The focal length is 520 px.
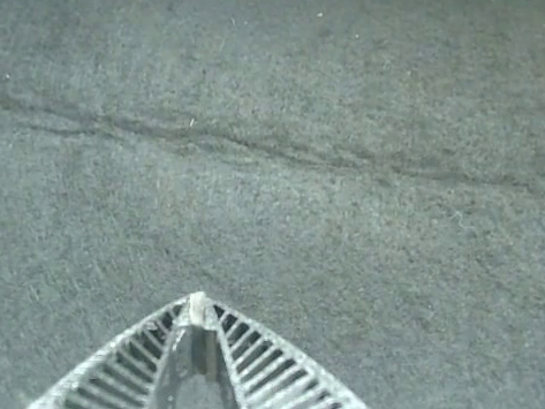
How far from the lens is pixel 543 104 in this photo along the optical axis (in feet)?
0.74

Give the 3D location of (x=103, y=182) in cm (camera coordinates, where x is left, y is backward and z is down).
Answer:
(6.2, -18.9, -0.8)

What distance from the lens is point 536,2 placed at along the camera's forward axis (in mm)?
248

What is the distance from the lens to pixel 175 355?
11.1 centimetres

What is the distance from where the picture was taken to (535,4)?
24.8cm

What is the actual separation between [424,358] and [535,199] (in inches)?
3.07

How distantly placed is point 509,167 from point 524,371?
77 millimetres

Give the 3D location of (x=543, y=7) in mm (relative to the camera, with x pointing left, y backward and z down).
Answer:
(-123, -247, -89)

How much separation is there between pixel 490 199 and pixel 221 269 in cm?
10.5

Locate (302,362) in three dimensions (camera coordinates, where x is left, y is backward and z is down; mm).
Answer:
(-6, -101, 31)

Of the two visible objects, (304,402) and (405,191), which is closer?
(304,402)

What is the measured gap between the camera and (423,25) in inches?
9.27

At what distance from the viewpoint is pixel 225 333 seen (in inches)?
4.45

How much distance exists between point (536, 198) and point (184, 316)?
0.494ft

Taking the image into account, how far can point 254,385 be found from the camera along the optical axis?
0.10 meters

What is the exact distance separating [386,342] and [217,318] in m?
0.08

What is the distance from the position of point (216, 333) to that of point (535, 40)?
0.20m

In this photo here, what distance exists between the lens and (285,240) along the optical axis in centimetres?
18.7

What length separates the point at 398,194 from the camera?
0.654ft

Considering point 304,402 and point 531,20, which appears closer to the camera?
point 304,402
